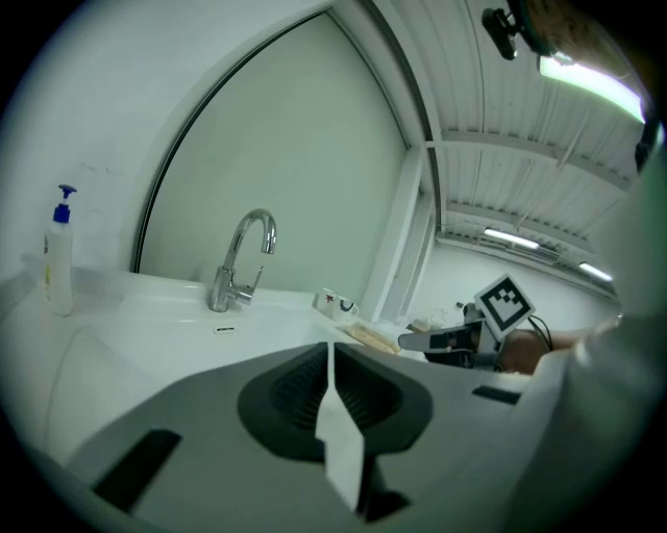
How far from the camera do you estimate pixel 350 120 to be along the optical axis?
2.412ft

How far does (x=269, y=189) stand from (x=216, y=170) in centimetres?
20.4

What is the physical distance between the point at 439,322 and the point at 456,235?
2180 mm

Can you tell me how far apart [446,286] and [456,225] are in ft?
4.90

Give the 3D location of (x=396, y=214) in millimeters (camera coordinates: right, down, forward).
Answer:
(634, -506, 1448)

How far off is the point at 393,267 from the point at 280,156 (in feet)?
4.27

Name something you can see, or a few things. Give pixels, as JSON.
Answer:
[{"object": "blue-capped pump bottle", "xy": [58, 255]}]

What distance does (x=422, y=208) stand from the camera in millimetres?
2201

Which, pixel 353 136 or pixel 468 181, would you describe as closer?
pixel 353 136

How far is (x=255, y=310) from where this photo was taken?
41.6 centimetres

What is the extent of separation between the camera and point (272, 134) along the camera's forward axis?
0.47 metres

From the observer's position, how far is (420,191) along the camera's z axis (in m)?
2.19

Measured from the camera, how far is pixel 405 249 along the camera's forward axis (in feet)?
7.42

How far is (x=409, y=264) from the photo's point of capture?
7.260 feet

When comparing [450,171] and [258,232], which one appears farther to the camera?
[450,171]

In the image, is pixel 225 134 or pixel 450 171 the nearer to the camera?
pixel 225 134

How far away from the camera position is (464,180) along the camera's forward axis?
184.8cm

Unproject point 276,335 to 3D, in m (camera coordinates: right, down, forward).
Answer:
(-0.163, 0.205, 0.426)
